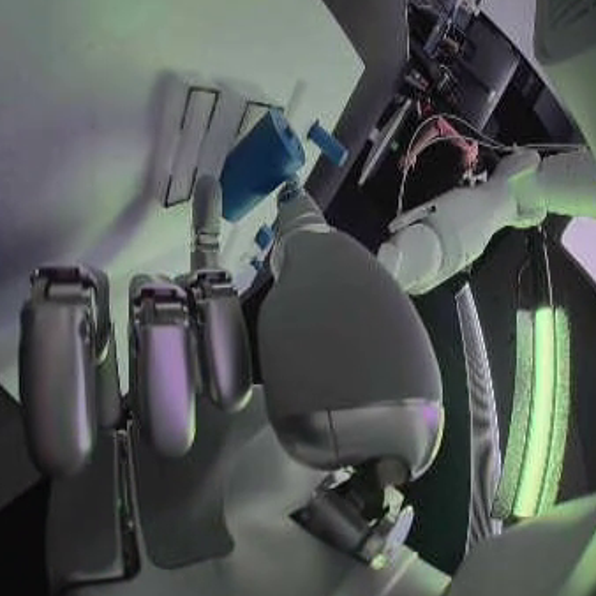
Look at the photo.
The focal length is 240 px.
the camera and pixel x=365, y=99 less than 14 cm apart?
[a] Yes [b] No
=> b
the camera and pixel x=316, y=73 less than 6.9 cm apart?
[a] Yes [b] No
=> b
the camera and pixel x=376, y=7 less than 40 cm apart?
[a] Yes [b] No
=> a
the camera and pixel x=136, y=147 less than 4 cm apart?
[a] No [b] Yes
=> a
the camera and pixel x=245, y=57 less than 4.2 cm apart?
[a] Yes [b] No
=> b
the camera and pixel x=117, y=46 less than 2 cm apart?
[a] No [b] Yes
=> a
